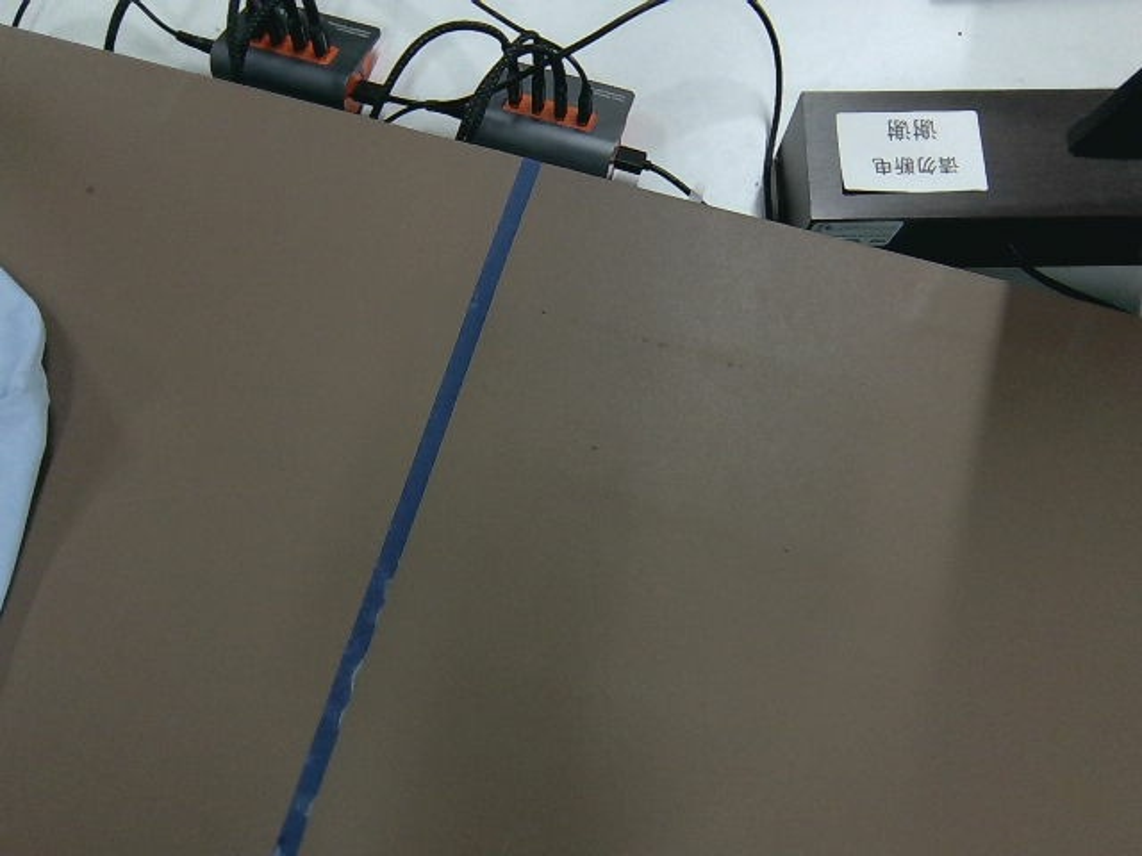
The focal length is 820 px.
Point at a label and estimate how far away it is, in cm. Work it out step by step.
Position in the image: (894, 152)
Opposite edges: (839, 153), (982, 150)
Span in pixels = sqrt((982 - 839)^2 + (153 - 150)^2) = 143 px
Physical span ≈ 8.0 cm
Distance = focal length * physical span / span in pixels = 820 * 8.0 / 143 = 45.9 cm
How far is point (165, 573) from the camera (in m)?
0.383
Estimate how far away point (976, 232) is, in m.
0.470
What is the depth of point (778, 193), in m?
0.524
